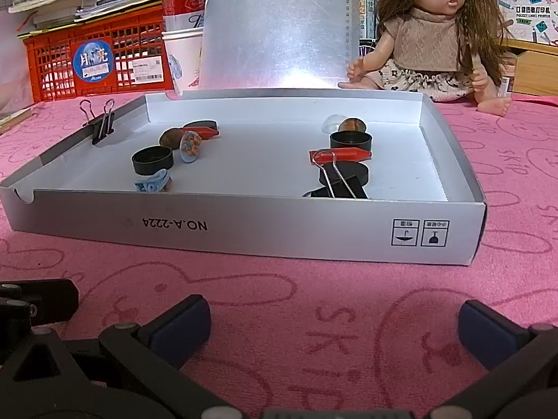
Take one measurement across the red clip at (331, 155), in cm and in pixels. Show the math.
Real size ≈ 4.6 cm
Edge pixels: (310, 158), (370, 152)
Size in pixels = √((370 − 310)² + (158 − 152)²) = 60 px
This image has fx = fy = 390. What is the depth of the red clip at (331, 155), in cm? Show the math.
Depth = focal length × real size / size in pixels = 390 × 4.6 / 60 = 29.9 cm
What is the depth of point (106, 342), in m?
0.07
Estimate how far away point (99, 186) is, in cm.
26.0
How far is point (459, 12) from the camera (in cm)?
45.4
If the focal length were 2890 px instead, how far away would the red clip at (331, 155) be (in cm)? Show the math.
Depth = focal length × real size / size in pixels = 2890 × 4.6 / 60 = 221.6 cm
